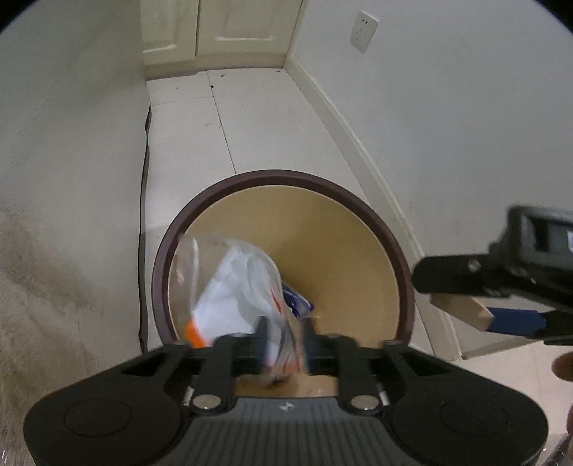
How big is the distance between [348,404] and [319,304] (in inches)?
14.90

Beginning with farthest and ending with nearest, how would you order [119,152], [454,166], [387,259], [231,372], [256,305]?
[454,166], [119,152], [387,259], [256,305], [231,372]

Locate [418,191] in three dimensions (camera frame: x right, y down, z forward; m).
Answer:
(0.276, -0.147, 0.494)

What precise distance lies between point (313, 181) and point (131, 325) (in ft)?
1.015

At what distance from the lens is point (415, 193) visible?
506 millimetres

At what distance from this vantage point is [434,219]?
475 mm

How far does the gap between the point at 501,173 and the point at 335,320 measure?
365 mm

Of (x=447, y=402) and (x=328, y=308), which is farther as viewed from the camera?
(x=328, y=308)

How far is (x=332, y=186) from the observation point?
28.0cm

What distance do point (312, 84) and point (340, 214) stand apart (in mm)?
667

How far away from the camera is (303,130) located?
69.8cm

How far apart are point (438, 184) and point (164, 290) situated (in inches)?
19.39

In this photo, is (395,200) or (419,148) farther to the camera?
(395,200)

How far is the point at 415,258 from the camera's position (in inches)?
21.19

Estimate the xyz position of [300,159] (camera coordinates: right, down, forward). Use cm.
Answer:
(3.7, -26.0, 64.6)

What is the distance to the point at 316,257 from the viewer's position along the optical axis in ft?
1.237

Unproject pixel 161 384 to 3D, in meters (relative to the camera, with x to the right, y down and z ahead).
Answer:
(-0.035, 0.034, 0.064)

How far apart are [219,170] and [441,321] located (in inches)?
23.50

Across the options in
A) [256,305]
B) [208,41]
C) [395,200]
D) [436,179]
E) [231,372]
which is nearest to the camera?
[231,372]

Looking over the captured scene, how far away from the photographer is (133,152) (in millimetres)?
429

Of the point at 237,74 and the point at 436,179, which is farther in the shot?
the point at 237,74

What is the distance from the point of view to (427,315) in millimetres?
527

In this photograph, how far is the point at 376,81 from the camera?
1.621 ft
